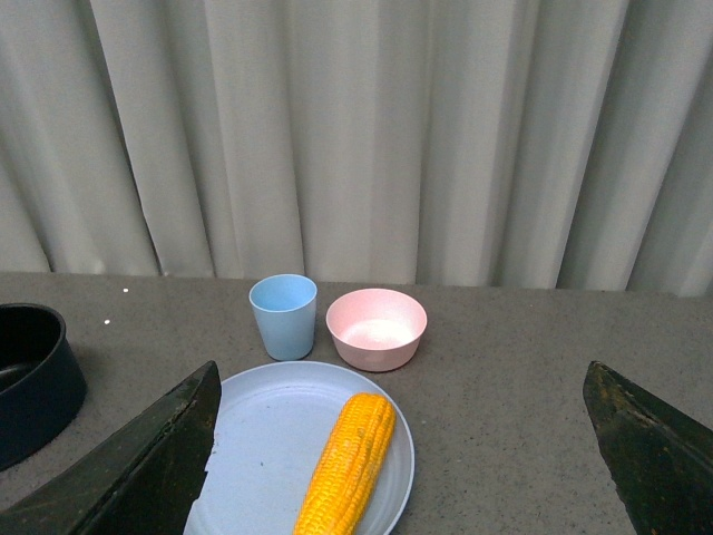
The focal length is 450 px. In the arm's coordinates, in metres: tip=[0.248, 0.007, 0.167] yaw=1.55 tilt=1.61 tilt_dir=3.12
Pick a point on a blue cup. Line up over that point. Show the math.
Blue cup: at (282, 315)
Going straight down, the gripper lands: below the picture
Offset right in the picture ≈ -0.096 m
Offset up in the picture ≈ 0.328 m
Picture right, in the arm's axes = (cos(yaw), sin(yaw)) = (cos(1.55), sin(1.55)) = (0.021, 1.000)
Picture up, in the arm's axes = (-sin(yaw), cos(yaw)) = (-1.000, 0.021)
Move = offset right × picture right + offset up × picture up = -0.096 × (0.021, 1.000) + 0.328 × (-1.000, 0.021) = (-0.330, -0.089) m
Target = tip + move = (0.248, 0.007) + (-0.330, -0.089) = (-0.082, -0.082) m
Distance to move = √((-0.330)² + (-0.089)²) = 0.342 m
Lined up before moving (within 0.02 m)? 0.342 ≥ 0.02, so no
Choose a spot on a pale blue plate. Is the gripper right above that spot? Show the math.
Pale blue plate: at (256, 446)
Going straight down, the gripper lands: below the picture
Offset right in the picture ≈ -0.113 m
Offset up in the picture ≈ 0.219 m
Picture right, in the arm's axes = (cos(yaw), sin(yaw)) = (cos(1.55), sin(1.55)) = (0.021, 1.000)
Picture up, in the arm's axes = (-sin(yaw), cos(yaw)) = (-1.000, 0.021)
Move = offset right × picture right + offset up × picture up = -0.113 × (0.021, 1.000) + 0.219 × (-1.000, 0.021) = (-0.221, -0.108) m
Target = tip + move = (0.248, 0.007) + (-0.221, -0.108) = (0.027, -0.101) m
Distance to move = √((-0.221)² + (-0.108)²) = 0.246 m
Lined up (within 0.02 m)? 0.246 ≥ 0.02, so no
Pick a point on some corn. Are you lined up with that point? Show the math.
Corn: at (348, 463)
Going straight down, the gripper lands: below the picture
Offset right in the picture ≈ -0.022 m
Offset up in the picture ≈ 0.164 m
Picture right, in the arm's axes = (cos(yaw), sin(yaw)) = (cos(1.55), sin(1.55)) = (0.021, 1.000)
Picture up, in the arm's axes = (-sin(yaw), cos(yaw)) = (-1.000, 0.021)
Move = offset right × picture right + offset up × picture up = -0.022 × (0.021, 1.000) + 0.164 × (-1.000, 0.021) = (-0.164, -0.019) m
Target = tip + move = (0.248, 0.007) + (-0.164, -0.019) = (0.084, -0.012) m
Distance to move = √((-0.164)² + (-0.019)²) = 0.165 m
Lined up (within 0.02 m)? 0.165 ≥ 0.02, so no
